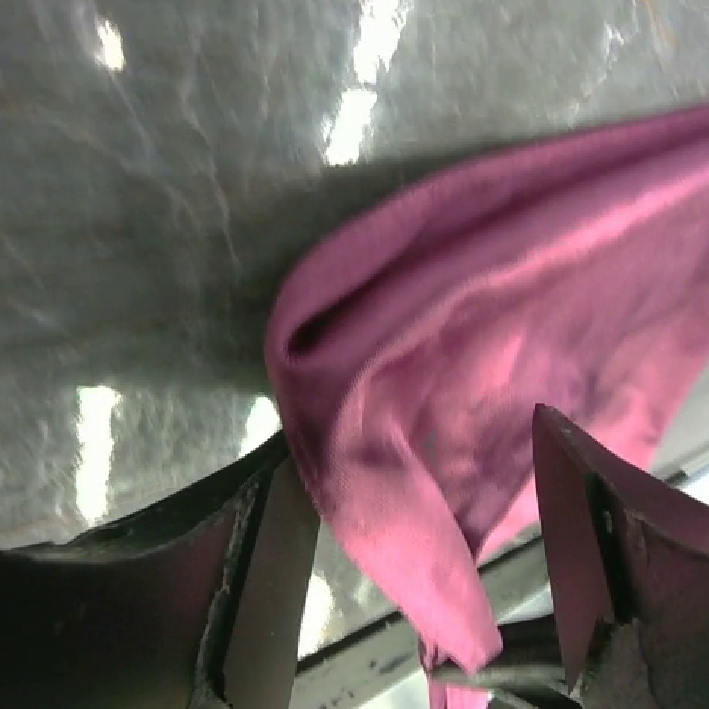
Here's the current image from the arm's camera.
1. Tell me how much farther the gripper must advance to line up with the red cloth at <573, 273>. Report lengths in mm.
about 39 mm
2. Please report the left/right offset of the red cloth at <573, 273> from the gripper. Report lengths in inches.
right by 1.6 in
